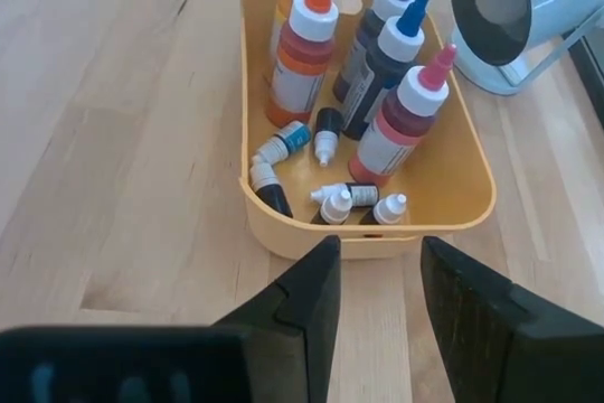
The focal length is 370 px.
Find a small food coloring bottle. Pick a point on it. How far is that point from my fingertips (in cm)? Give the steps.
Where the fingertips would meet: pixel (382, 264), depth ≈ 10.9 cm
Small food coloring bottle: pixel (307, 43), depth ≈ 21.6 cm
Ahead = object depth - fingertip depth = 21.6 - 10.9 = 10.7 cm
Right of the fingertips ≈ -3.4 cm
Down from the fingertips ≈ -11.3 cm
Distance = √(ahead² + right² + down²) = √(10.7² + (-3.4)² + (-11.3)²) = 15.9 cm
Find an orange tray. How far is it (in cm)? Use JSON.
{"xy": [443, 178], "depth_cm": 25.4}
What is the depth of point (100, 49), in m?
0.269
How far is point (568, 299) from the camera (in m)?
0.298
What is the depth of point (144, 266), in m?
0.208
